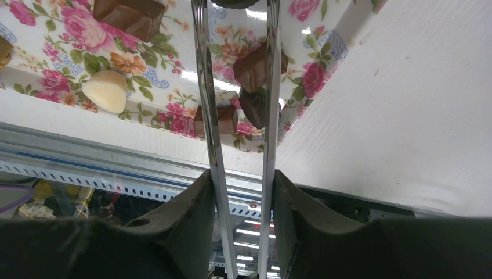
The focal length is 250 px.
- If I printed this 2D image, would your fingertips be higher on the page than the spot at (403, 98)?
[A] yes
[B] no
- B
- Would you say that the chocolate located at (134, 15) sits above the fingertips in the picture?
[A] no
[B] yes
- B
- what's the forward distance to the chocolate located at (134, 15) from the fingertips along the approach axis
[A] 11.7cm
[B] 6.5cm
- B
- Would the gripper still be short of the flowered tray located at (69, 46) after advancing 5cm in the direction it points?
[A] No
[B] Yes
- B
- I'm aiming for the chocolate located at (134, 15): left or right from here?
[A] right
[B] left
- B
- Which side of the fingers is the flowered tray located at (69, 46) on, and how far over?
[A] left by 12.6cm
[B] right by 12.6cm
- A
